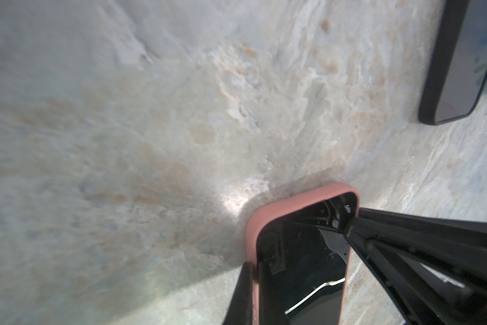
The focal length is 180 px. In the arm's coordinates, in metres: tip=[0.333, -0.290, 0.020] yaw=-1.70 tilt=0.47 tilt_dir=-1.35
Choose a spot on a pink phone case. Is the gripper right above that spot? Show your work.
Pink phone case: at (280, 208)
Spot straight below the gripper: (246, 259)
Offset right in the image: about 0.016 m
Offset up in the image: about 0.029 m
Image right, in the arm's axes = (cos(yaw), sin(yaw)) = (cos(-1.70), sin(-1.70)) = (-0.129, -0.992)
Image up, in the arm's axes = (-sin(yaw), cos(yaw)) = (0.992, -0.129)
Move = offset right * image right + offset up * image up = 0.016 * (-0.129, -0.992) + 0.029 * (0.992, -0.129) = (0.027, -0.020) m
Target = tip + move = (0.333, -0.290) + (0.027, -0.020) = (0.360, -0.310) m
Distance to move = sqrt(0.027^2 + (-0.020)^2) = 0.034 m
Lined up (within 0.02 m)? 0.034 >= 0.02, so no
